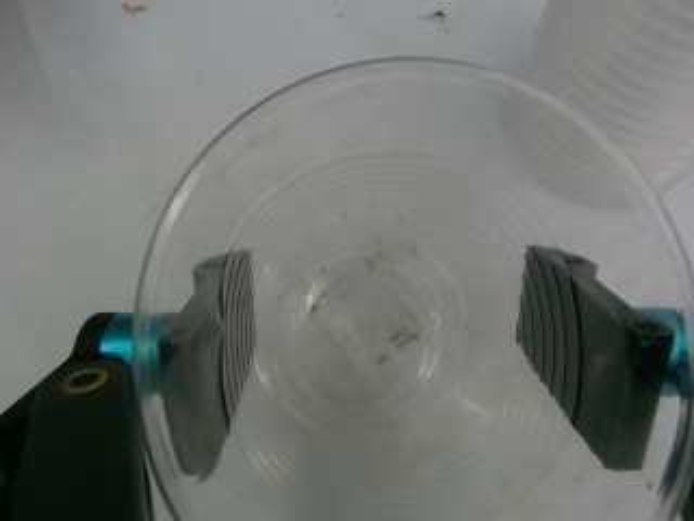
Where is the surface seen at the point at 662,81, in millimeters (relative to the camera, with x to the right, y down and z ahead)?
(81, -46, 122)

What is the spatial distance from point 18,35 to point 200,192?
121 mm

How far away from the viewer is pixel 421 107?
7.30 inches

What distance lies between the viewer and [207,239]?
0.165 metres

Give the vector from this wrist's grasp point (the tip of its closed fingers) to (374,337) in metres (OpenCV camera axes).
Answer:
(0.002, 0.017, 0.033)

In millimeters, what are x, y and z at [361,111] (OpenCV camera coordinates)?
(5, -58, 186)

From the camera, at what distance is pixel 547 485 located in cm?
13.7

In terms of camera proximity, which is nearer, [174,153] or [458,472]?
[458,472]

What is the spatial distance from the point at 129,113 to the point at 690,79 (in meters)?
0.187

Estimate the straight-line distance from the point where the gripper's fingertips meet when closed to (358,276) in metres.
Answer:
0.047

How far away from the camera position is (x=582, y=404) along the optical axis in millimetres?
83

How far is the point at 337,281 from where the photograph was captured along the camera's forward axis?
159 mm

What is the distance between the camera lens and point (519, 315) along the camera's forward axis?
5.89 inches

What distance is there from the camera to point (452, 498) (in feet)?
0.446

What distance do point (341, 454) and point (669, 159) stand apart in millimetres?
133

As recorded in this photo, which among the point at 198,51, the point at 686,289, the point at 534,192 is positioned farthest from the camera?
the point at 198,51

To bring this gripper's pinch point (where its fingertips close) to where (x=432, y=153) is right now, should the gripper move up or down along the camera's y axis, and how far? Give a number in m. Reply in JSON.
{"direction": "up", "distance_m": 0.047}

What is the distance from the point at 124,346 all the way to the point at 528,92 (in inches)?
5.87

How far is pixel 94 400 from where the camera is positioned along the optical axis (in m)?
0.062

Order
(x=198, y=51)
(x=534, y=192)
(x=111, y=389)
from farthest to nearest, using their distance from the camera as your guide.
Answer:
(x=198, y=51)
(x=534, y=192)
(x=111, y=389)

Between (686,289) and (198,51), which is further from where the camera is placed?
(198,51)

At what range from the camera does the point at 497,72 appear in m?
0.191

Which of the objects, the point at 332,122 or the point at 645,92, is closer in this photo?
the point at 645,92

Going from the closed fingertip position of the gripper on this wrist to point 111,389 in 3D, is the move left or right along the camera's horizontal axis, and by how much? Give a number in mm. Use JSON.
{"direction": "left", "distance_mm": 39}

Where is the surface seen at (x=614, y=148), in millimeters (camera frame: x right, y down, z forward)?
(79, -33, 141)

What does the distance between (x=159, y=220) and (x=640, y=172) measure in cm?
16.1

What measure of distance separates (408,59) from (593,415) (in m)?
0.161
